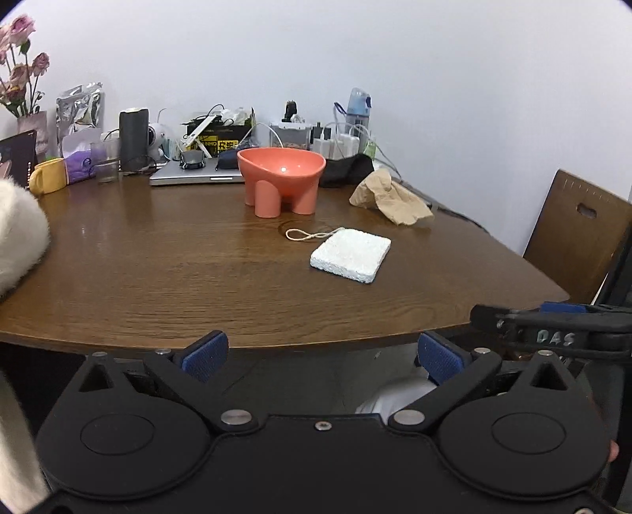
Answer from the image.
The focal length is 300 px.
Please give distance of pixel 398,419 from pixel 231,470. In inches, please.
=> ~1.5 inches
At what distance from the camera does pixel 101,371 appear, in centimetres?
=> ~6.8 centimetres
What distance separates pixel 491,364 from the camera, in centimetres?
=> ~7.5 centimetres
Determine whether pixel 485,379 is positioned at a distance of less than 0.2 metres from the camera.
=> yes
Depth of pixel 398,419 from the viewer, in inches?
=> ~2.3 inches
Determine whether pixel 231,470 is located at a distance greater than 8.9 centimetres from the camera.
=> no
